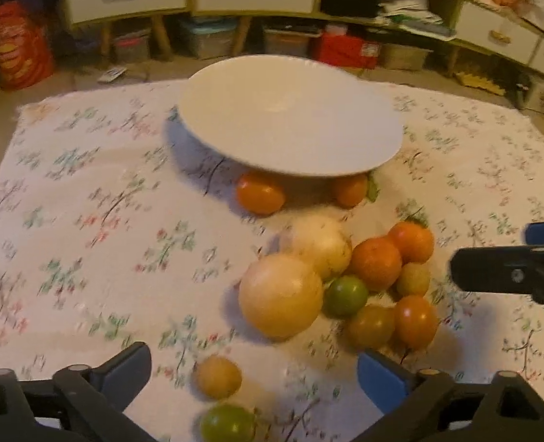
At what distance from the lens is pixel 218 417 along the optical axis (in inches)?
6.39

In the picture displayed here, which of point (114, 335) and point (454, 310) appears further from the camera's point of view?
point (454, 310)

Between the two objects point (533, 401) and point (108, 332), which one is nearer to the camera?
point (533, 401)

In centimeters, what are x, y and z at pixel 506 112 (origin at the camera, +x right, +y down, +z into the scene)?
(39.9, -19.7, 49.8)

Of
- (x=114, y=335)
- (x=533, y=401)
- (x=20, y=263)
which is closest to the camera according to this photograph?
(x=533, y=401)

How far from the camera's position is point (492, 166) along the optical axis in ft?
1.224

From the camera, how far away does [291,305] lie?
0.199 metres

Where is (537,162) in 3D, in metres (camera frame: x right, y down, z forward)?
(0.386, -0.099, 0.412)

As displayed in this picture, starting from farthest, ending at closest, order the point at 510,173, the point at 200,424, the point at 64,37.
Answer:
the point at 64,37 > the point at 510,173 > the point at 200,424

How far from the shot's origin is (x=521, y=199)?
34.2cm

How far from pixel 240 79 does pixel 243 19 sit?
33.03 inches

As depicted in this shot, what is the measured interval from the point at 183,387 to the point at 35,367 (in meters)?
0.100

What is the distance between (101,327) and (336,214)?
199 millimetres

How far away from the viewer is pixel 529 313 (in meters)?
0.243

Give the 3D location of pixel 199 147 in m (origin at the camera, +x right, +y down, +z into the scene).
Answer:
(-0.064, -0.067, 0.315)

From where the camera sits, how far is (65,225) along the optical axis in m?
0.251

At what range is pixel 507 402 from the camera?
7.2 centimetres

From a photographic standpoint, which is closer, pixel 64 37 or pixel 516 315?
pixel 516 315

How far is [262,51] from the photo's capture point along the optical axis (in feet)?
3.845

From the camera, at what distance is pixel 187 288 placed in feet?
0.764

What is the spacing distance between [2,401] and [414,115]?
465 mm

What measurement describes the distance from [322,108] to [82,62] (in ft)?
3.528

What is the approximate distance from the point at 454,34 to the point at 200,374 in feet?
4.446
